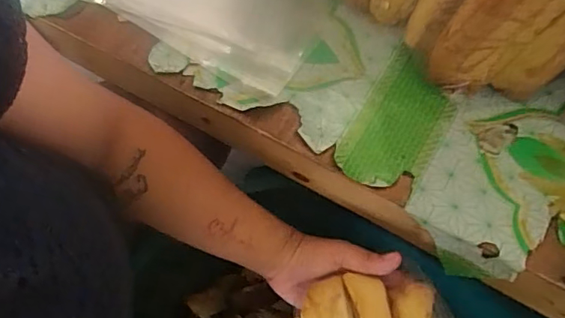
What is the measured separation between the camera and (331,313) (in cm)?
41.3

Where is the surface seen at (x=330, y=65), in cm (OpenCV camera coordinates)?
(3.8, -8.1, 45.5)

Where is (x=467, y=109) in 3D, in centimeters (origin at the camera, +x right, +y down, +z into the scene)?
(14.6, -4.0, 44.4)

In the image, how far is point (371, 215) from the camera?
0.46m

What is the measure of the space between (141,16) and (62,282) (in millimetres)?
307

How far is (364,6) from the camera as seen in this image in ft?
1.55

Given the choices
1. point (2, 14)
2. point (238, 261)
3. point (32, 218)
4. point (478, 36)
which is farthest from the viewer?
point (238, 261)

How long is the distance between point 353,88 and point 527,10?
0.432 ft

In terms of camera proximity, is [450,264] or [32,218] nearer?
[32,218]

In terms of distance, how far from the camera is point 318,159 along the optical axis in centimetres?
41.7

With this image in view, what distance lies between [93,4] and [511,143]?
38.0cm

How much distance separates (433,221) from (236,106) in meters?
0.18

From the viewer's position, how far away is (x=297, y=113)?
429 mm

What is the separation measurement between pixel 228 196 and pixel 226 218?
1.8 cm

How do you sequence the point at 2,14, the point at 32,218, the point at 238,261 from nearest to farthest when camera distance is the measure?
the point at 32,218, the point at 2,14, the point at 238,261

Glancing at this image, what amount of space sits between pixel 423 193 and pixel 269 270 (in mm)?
143

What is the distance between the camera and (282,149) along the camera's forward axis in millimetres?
430

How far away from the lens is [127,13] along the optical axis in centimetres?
45.5

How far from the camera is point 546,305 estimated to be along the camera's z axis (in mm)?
427

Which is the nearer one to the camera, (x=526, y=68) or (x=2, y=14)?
(x=2, y=14)

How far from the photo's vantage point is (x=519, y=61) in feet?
1.37

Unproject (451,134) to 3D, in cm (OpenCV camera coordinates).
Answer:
(13.0, -1.9, 43.3)

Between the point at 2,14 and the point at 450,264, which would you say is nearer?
the point at 2,14
